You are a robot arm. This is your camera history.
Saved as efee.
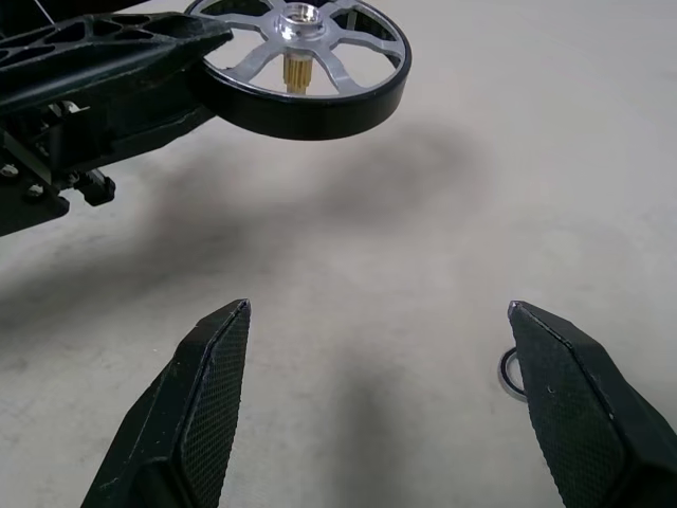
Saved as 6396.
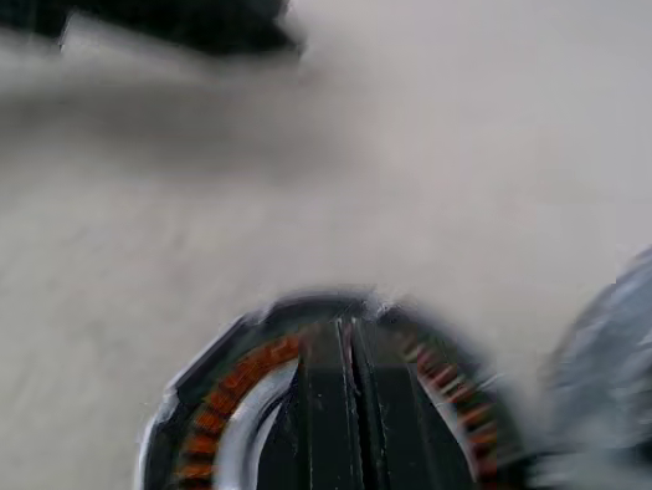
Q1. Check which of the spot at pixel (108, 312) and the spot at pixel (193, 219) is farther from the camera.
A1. That would be the spot at pixel (193, 219).

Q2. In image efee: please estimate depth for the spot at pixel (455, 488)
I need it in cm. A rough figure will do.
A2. About 11cm from the camera.

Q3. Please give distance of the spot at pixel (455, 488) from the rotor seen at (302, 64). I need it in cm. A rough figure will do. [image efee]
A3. About 14cm.

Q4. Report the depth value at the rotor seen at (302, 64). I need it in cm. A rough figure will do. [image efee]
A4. Around 14cm.

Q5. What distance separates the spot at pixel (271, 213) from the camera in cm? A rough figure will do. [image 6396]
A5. That's 18cm.

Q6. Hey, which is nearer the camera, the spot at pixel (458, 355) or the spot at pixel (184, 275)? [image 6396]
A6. The spot at pixel (458, 355) sits closer.

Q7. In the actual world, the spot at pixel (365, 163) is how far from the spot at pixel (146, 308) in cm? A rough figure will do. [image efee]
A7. ~13cm

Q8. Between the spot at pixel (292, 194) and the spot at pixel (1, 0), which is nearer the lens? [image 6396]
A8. The nearer one is the spot at pixel (1, 0).

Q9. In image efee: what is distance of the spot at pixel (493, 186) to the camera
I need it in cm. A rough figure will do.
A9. Close to 20cm.

